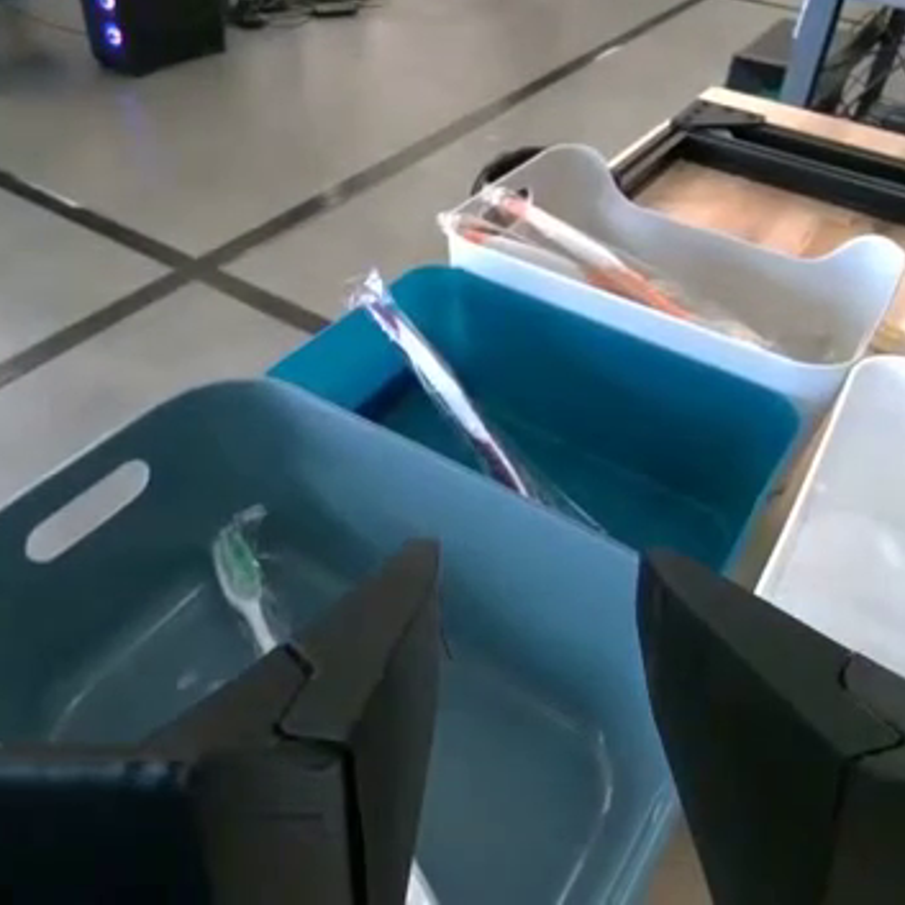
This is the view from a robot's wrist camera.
Would the blue bin at [655, 434] have to move leftward in the picture to reach its centre?
yes
If the image centre were the origin and the x-axis pointed right, would the teal bin at [62, 647]'s x value be positive or negative?
negative
